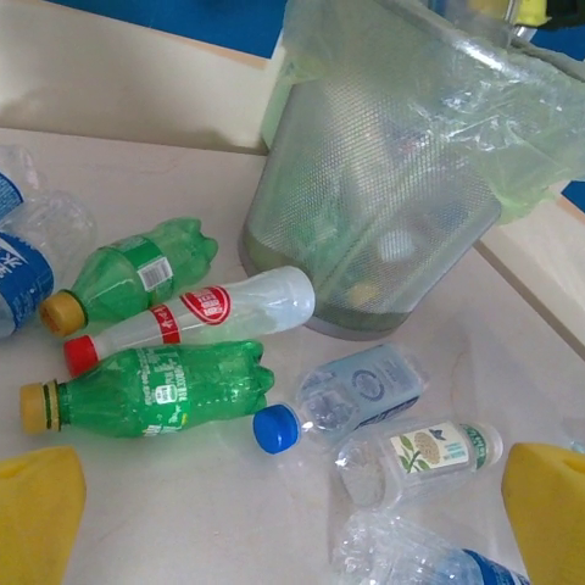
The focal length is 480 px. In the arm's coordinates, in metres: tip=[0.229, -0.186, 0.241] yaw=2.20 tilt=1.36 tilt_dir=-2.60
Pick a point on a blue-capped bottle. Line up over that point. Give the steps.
Blue-capped bottle: at (351, 393)
Going straight down, the gripper lands: below the picture
Gap right in the picture ≈ 0.121 m
Gap up in the picture ≈ 0.182 m
Picture right, in the arm's axes = (cos(yaw), sin(yaw)) = (cos(2.20), sin(2.20)) = (-0.589, 0.808)
Picture up, in the arm's axes = (-sin(yaw), cos(yaw)) = (-0.808, -0.589)
Move = gap right * picture right + gap up * picture up = 0.121 * (-0.589, 0.808) + 0.182 * (-0.808, -0.589) = (-0.218, -0.009) m
Target = tip + move = (0.229, -0.186) + (-0.218, -0.009) = (0.011, -0.195) m
Length of the move = sqrt((-0.218)^2 + (-0.009)^2) = 0.218 m
Lined up before moving (within 0.02 m)? 0.218 >= 0.02, so no
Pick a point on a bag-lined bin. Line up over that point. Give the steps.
Bag-lined bin: at (382, 183)
Going straight down, the gripper lands: below the picture
Gap right in the picture ≈ 0.097 m
Gap up in the picture ≈ 0.290 m
Picture right, in the arm's axes = (cos(yaw), sin(yaw)) = (cos(2.20), sin(2.20)) = (-0.589, 0.808)
Picture up, in the arm's axes = (-sin(yaw), cos(yaw)) = (-0.808, -0.589)
Move = gap right * picture right + gap up * picture up = 0.097 * (-0.589, 0.808) + 0.290 * (-0.808, -0.589) = (-0.291, -0.092) m
Target = tip + move = (0.229, -0.186) + (-0.291, -0.092) = (-0.062, -0.278) m
Length of the move = sqrt((-0.291)^2 + (-0.092)^2) = 0.305 m
Lined up before moving (within 0.02 m)? 0.305 >= 0.02, so no
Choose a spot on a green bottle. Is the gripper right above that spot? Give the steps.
Green bottle: at (156, 388)
Going straight down, the gripper lands: below the picture
Gap right in the picture ≈ -0.019 m
Gap up in the picture ≈ 0.142 m
Picture right, in the arm's axes = (cos(yaw), sin(yaw)) = (cos(2.20), sin(2.20)) = (-0.589, 0.808)
Picture up, in the arm's axes = (-sin(yaw), cos(yaw)) = (-0.808, -0.589)
Move = gap right * picture right + gap up * picture up = -0.019 * (-0.589, 0.808) + 0.142 * (-0.808, -0.589) = (-0.104, -0.099) m
Target = tip + move = (0.229, -0.186) + (-0.104, -0.099) = (0.125, -0.285) m
Length of the move = sqrt((-0.104)^2 + (-0.099)^2) = 0.144 m
Lined up (within 0.02 m)? 0.144 >= 0.02, so no
